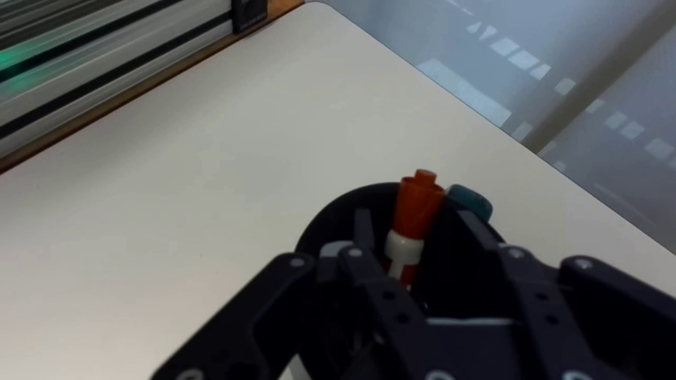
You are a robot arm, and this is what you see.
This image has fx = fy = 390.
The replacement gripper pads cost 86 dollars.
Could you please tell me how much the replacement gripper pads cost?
The replacement gripper pads cost 86 dollars.
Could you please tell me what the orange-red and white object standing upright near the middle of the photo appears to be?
A marker pen
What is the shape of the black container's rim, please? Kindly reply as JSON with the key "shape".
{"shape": "round"}
Out of the spot at pixel (215, 335) and the red marker at pixel (420, 208), which is closer in?
The nearer one is the spot at pixel (215, 335).
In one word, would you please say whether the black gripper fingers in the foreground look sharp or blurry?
Blurry
